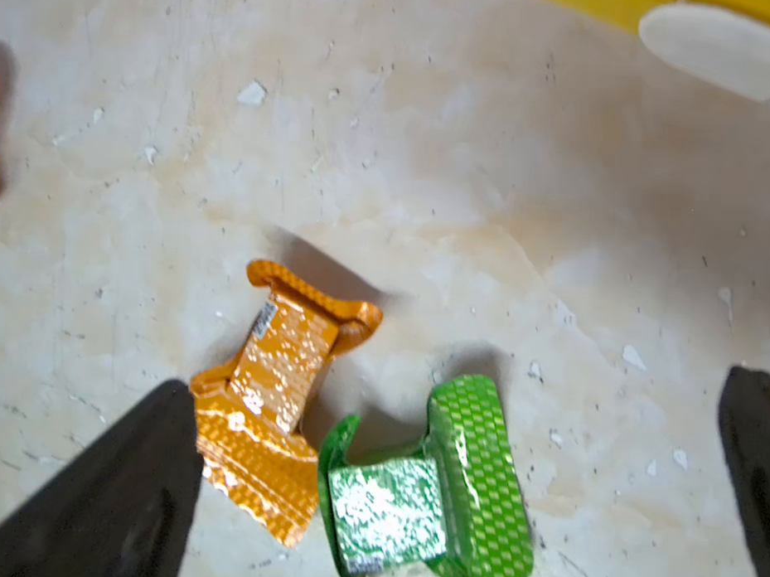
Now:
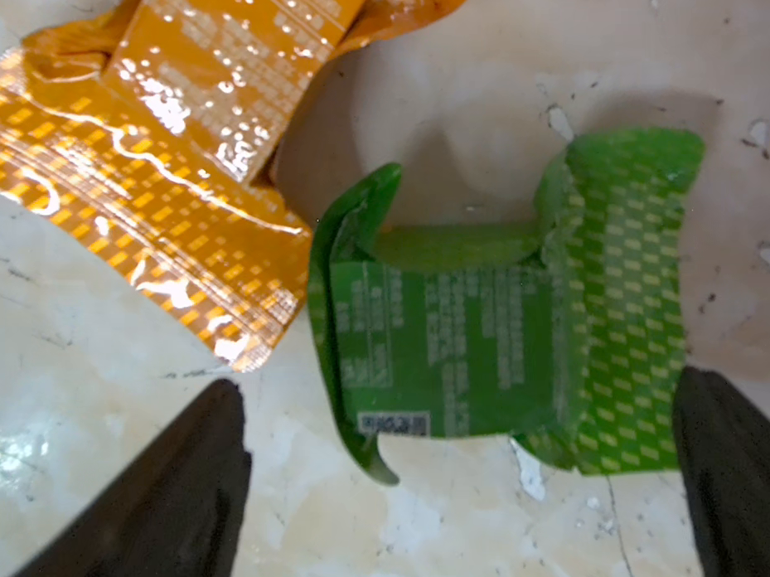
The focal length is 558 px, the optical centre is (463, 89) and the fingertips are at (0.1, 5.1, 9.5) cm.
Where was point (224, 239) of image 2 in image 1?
[279, 469]
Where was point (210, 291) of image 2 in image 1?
[273, 502]
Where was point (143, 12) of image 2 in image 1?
[244, 358]
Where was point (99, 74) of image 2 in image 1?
[224, 390]
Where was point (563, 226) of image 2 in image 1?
[442, 436]
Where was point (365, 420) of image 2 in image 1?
[351, 563]
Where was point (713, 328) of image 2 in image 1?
[536, 488]
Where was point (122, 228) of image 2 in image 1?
[231, 472]
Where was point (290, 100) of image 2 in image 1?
[306, 389]
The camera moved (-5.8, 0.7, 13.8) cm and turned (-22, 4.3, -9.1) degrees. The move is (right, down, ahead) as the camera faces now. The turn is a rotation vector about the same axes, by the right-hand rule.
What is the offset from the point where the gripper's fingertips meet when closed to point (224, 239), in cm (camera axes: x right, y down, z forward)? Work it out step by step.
In image 1: (279, 469)
Lens distortion: small, but non-square pixels can throw off triangulation
Depth ≈ 10.4 cm
Right of the camera ≈ -4.5 cm
Down from the camera ≈ 2.6 cm
From the fingertips = (right, down, depth) − fingertips = (-4.5, 2.6, 10.4) − (0.1, 5.1, 9.5) = (-4.6, -2.5, 0.9) cm
Is that point where the fingertips would close? no
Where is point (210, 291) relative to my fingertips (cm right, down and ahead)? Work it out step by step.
In image 1: (273, 502)
Lens distortion: small, but non-square pixels can throw off triangulation
Depth ≈ 10.7 cm
Right of the camera ≈ -4.8 cm
Down from the camera ≈ 3.6 cm
From the fingertips = (right, down, depth) − fingertips = (-4.8, 3.6, 10.7) − (0.1, 5.1, 9.5) = (-4.9, -1.5, 1.2) cm
Is that point where the fingertips would close? no
